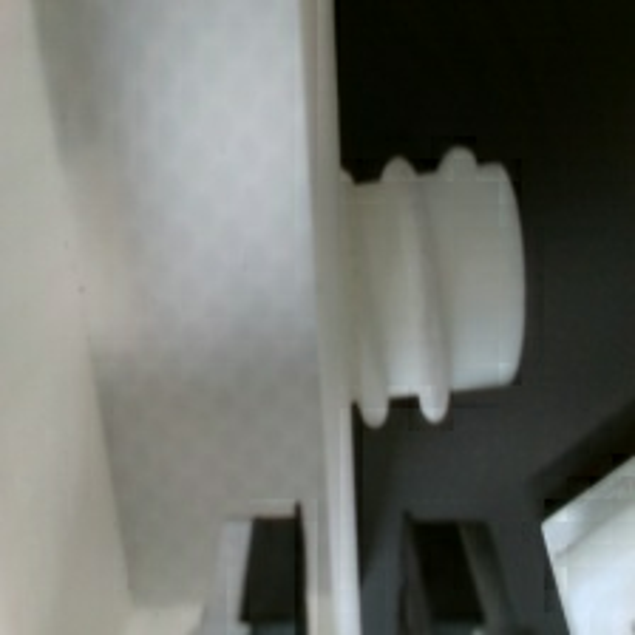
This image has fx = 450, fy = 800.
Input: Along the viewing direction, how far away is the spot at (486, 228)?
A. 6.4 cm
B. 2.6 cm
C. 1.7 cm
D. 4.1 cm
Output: A
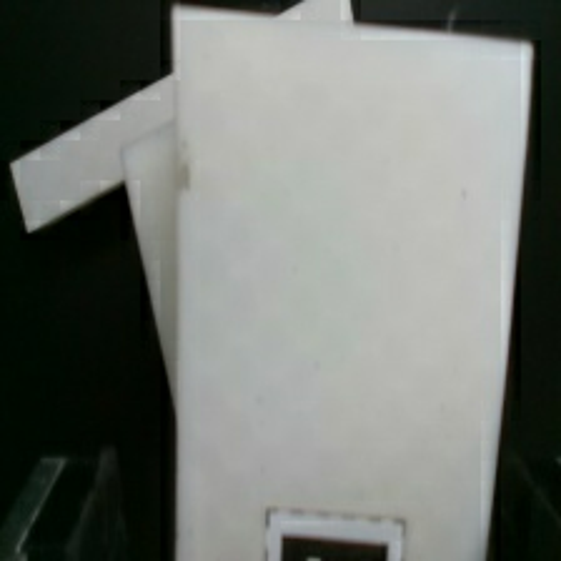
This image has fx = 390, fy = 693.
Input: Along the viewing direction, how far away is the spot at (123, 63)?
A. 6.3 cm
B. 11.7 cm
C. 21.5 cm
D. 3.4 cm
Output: C
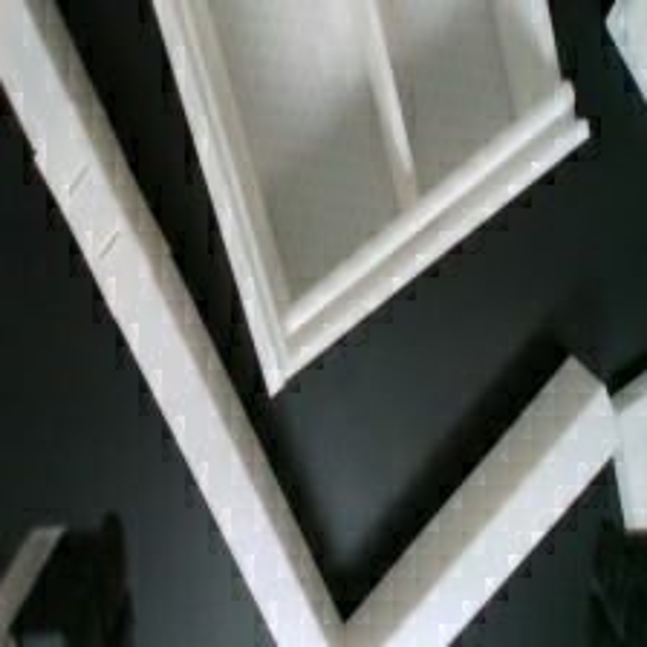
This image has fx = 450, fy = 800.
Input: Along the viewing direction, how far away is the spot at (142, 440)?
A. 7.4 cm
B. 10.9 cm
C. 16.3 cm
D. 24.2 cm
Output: D
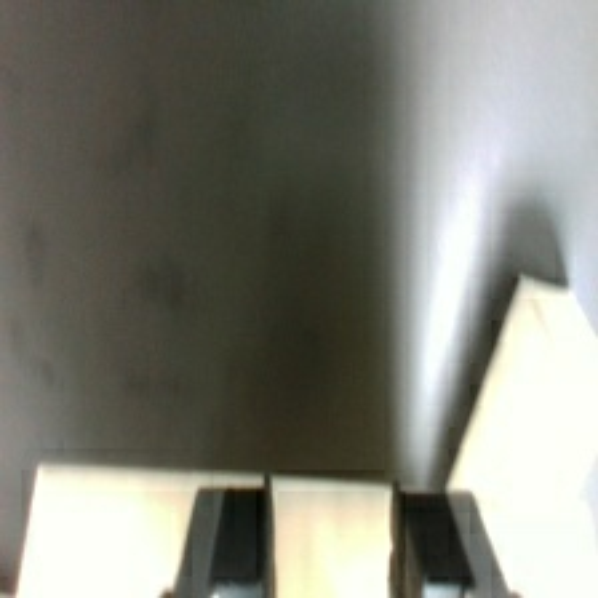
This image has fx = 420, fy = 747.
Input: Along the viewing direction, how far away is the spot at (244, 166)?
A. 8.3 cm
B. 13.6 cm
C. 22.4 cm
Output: B
